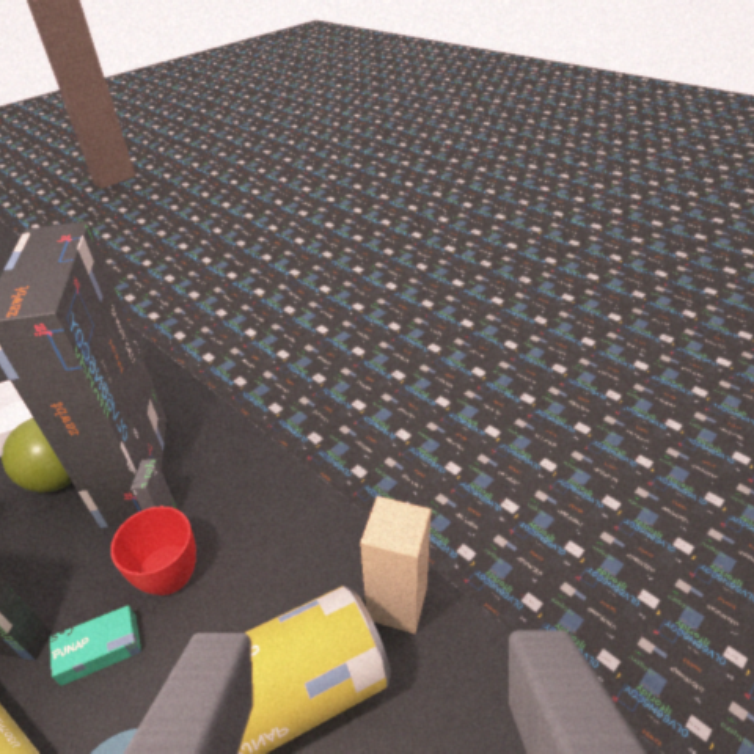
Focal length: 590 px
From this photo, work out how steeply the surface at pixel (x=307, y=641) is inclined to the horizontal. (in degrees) 3 degrees
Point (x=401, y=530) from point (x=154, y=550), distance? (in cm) 22 centimeters
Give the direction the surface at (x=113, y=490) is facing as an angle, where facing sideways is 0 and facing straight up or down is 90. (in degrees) 0 degrees
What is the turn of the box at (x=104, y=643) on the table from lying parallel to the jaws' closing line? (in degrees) 24 degrees
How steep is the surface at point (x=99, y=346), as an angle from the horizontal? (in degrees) 90 degrees
